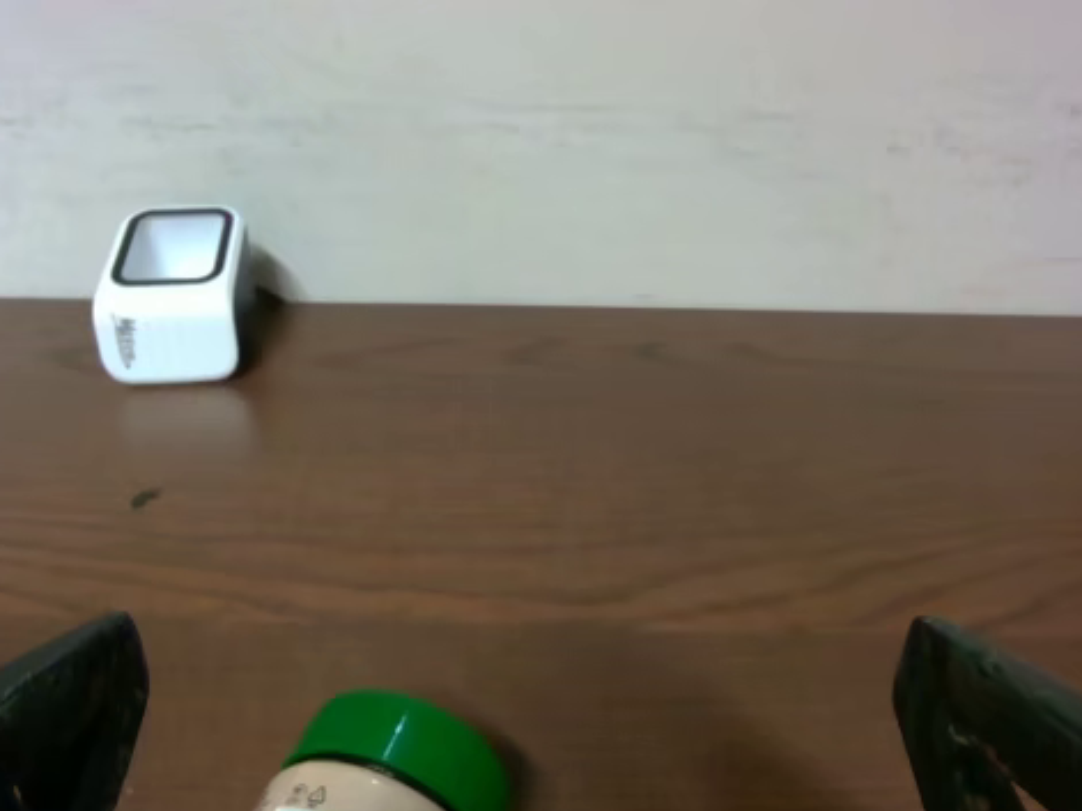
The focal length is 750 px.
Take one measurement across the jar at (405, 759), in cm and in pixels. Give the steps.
Physical span ≈ 6.1 cm
Opposite edges: (288, 759), (497, 759)
Span in the image = 497 - 288 = 209 px
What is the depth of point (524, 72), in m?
0.53
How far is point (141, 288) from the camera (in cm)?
47.9
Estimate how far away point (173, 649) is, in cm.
30.9
